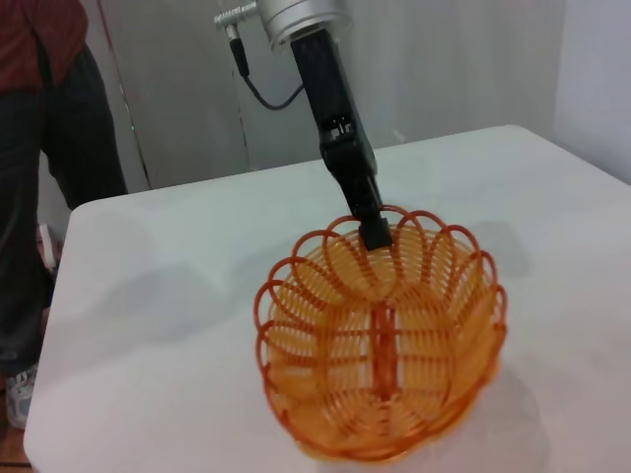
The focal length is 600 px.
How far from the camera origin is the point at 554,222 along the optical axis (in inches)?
24.38

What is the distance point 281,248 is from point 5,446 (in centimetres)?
107.2

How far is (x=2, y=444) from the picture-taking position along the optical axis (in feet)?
4.371

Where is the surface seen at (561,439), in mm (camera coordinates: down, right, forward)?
(129, 152, 384)

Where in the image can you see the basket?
(385, 345)

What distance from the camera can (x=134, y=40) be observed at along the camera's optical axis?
1.705 metres

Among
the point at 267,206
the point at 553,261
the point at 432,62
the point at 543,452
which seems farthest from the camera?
the point at 432,62

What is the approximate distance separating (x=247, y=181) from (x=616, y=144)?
44.7cm

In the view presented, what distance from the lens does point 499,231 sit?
24.08 inches

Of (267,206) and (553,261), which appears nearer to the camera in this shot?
(553,261)

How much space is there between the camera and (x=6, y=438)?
4.420 ft

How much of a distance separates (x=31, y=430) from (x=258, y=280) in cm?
22.1

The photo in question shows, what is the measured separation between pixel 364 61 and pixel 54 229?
3.535ft

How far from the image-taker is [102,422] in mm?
418

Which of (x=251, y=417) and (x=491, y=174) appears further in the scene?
(x=491, y=174)

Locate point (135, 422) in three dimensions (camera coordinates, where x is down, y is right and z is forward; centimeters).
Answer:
(12.7, -12.9, 41.6)

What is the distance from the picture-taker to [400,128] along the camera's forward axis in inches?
58.29

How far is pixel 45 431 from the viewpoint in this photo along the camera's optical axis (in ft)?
1.359
